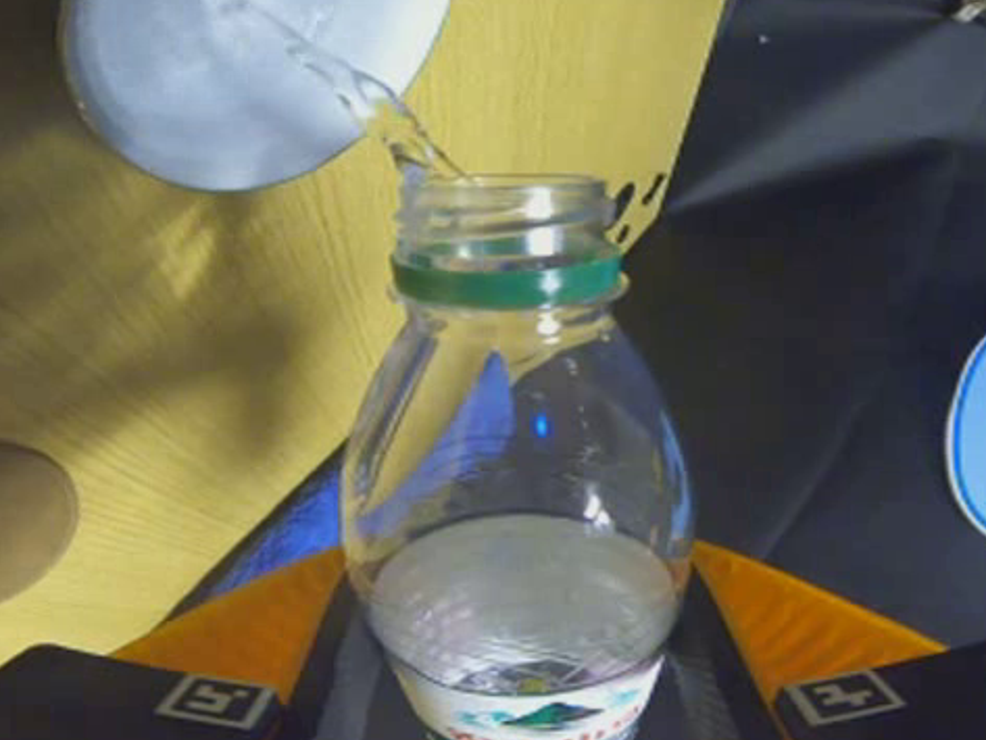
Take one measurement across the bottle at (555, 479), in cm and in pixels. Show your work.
Real size ≈ 5.6 cm
Edges: (342, 479), (684, 479)
Size in pixels = 684 - 342 = 342 px
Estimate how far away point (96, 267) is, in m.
0.165
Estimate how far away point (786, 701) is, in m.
0.068
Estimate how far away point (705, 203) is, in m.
0.625
